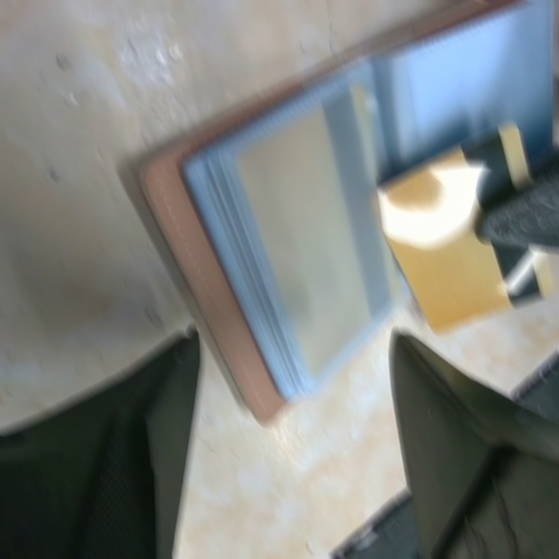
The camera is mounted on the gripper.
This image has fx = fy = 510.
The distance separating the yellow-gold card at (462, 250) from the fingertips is eight centimetres.
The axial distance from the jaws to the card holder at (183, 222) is two centimetres.
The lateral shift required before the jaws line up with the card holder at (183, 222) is three centimetres left.
